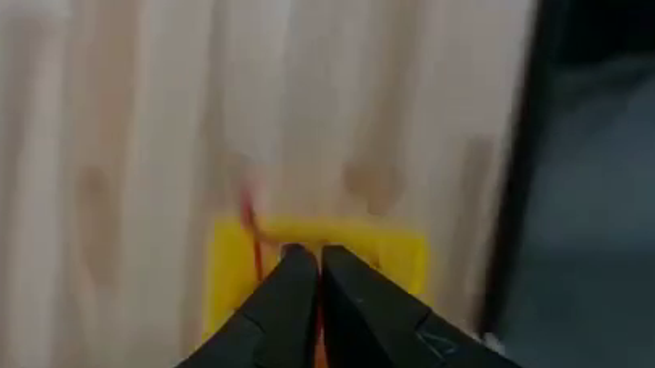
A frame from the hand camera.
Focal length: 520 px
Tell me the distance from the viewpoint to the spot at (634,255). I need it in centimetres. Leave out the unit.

35.7

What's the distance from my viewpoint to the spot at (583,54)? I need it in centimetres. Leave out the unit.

32.5

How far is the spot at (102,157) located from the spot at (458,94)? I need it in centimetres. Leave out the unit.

22.3

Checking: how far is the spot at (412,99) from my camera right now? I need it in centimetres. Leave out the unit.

32.3

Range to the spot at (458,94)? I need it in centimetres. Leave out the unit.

32.4

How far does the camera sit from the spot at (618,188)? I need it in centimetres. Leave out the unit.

34.6

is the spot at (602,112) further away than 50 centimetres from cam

No

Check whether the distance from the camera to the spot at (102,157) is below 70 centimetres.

Yes

